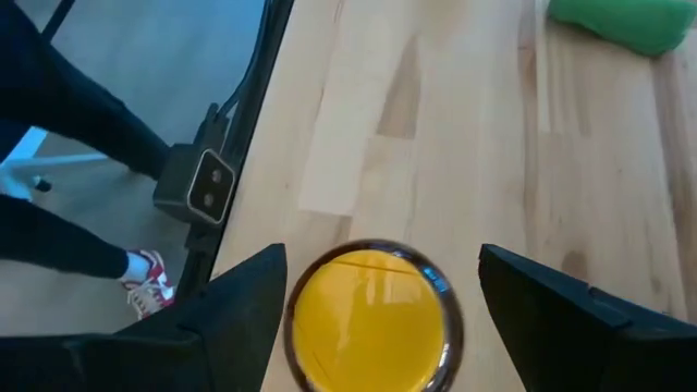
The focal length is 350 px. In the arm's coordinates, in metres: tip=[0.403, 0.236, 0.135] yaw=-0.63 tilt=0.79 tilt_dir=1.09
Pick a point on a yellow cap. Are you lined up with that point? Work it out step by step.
Yellow cap: at (368, 310)
Where the gripper would land if lowered vertically: (391, 264)
Offset right in the picture ≈ -0.007 m
Offset up in the picture ≈ -0.015 m
Picture right, in the arm's axes = (cos(yaw), sin(yaw)) = (cos(-0.63), sin(-0.63)) = (0.808, -0.589)
Picture up, in the arm's axes = (-sin(yaw), cos(yaw)) = (0.589, 0.808)
Move = offset right × picture right + offset up × picture up = -0.007 × (0.808, -0.589) + (-0.015) × (0.589, 0.808) = (-0.014, -0.008) m
New position = tip + move = (0.403, 0.236) + (-0.014, -0.008) = (0.389, 0.228) m
Length of the move = √((-0.014)² + (-0.008)²) = 0.016 m
Lined up (within 0.02 m)? 0.016 < 0.02, so yes
